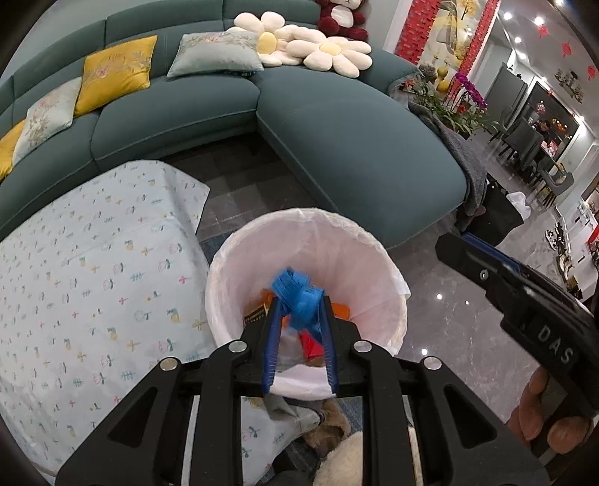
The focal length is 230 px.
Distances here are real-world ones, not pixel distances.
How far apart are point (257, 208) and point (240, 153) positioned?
0.385 m

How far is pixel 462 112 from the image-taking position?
5.054 ft

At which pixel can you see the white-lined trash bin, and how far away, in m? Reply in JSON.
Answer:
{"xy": [389, 284], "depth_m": 0.304}

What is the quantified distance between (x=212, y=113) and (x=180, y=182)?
0.458 metres

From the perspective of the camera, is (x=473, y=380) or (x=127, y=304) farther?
(x=473, y=380)

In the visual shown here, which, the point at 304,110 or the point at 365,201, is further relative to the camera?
the point at 304,110

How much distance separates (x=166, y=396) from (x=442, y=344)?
985 millimetres

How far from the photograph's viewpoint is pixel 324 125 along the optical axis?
0.619m

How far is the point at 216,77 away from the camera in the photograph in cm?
73.7

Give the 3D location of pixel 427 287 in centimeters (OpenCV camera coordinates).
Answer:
(54.1, 18.9, 86.3)

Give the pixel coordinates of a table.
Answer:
(75,280)

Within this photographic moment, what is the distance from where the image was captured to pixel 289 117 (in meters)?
0.672

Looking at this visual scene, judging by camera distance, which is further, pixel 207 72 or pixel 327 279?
pixel 207 72

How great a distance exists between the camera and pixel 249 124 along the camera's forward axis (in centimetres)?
86.3

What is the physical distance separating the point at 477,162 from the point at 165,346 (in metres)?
1.124

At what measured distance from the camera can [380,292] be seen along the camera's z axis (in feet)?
1.058

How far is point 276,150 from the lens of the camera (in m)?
0.802

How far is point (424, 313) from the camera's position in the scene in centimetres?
79.3

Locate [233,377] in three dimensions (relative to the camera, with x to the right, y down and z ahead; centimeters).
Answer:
(-2.2, 4.5, 6.5)
